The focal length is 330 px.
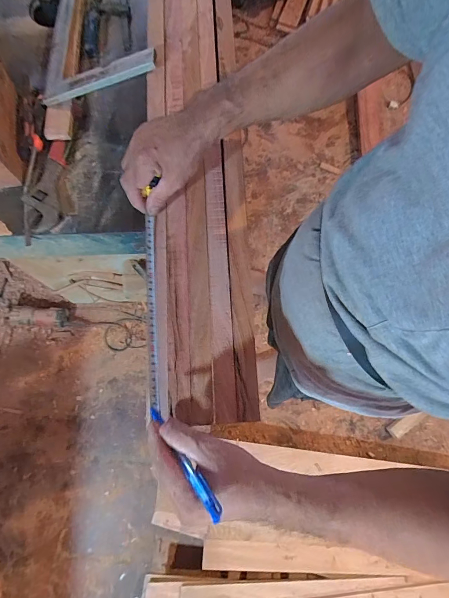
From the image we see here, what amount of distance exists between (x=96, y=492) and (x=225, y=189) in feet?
3.80

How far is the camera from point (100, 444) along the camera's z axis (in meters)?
1.20

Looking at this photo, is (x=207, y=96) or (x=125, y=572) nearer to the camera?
(x=207, y=96)

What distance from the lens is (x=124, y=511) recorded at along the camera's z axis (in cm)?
113.1

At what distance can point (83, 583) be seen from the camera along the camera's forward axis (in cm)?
107.3

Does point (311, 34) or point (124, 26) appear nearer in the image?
point (311, 34)

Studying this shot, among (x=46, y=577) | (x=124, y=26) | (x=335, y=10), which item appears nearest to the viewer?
(x=335, y=10)

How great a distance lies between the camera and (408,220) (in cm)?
26.9

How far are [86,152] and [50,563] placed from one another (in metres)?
1.29

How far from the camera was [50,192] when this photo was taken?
22.78 inches

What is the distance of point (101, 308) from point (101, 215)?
31.06 inches

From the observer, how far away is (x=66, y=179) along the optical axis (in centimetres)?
59.3

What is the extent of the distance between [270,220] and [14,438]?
52.83 inches

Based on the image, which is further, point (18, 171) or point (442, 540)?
point (18, 171)

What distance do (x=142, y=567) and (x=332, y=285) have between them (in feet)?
4.11

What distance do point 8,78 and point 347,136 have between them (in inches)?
60.28

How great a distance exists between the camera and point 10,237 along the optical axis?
56.8 centimetres

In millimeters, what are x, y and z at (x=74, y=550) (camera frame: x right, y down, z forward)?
(-508, 855, 1093)

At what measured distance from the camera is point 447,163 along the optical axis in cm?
22.2

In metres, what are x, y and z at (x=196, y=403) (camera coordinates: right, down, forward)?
(-0.035, 0.132, 0.410)

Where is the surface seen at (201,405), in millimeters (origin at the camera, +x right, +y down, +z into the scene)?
(-29, 135, 409)

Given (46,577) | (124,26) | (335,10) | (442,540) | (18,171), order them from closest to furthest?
1. (442,540)
2. (335,10)
3. (18,171)
4. (124,26)
5. (46,577)

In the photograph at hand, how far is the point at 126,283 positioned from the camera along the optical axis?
3.023 feet
